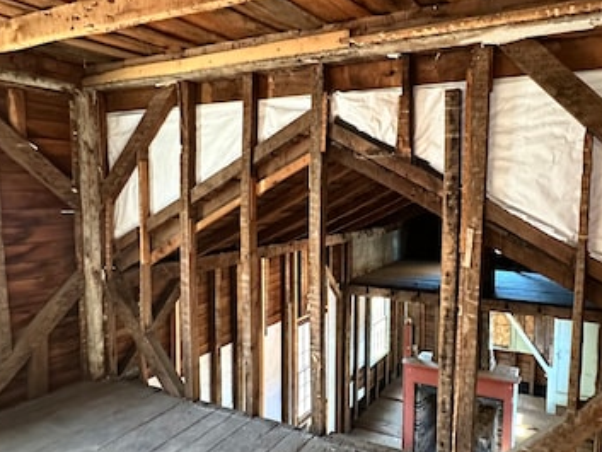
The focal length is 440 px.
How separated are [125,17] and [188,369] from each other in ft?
7.47

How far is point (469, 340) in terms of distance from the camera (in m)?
2.03

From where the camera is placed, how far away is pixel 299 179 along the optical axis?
11.0 ft

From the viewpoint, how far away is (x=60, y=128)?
3.56 m

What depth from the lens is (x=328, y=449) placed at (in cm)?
244

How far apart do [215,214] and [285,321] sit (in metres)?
3.35

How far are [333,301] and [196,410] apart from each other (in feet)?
11.7

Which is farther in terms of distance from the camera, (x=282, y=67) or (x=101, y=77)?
(x=101, y=77)

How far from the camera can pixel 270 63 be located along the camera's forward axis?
2522 mm

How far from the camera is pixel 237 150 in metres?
2.92

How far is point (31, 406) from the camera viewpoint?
333 centimetres

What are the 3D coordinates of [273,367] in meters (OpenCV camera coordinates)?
(-0.29, 1.90, 5.95)

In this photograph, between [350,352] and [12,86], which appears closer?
[12,86]

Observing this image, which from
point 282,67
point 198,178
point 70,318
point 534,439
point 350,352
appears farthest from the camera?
point 350,352

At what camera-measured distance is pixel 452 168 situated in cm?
203

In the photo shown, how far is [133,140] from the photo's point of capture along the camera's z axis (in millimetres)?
3308

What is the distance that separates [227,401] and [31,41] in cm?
452

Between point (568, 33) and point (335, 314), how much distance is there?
5.26 m

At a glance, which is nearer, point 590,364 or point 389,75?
point 389,75

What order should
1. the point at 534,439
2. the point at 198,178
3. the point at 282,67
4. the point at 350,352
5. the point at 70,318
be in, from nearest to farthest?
1. the point at 534,439
2. the point at 282,67
3. the point at 198,178
4. the point at 70,318
5. the point at 350,352

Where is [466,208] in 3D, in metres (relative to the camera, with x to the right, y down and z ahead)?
(0.81, -0.08, 1.99)

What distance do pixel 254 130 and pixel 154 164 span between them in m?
0.95

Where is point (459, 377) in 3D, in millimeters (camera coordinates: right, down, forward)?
(806, 764, 2053)
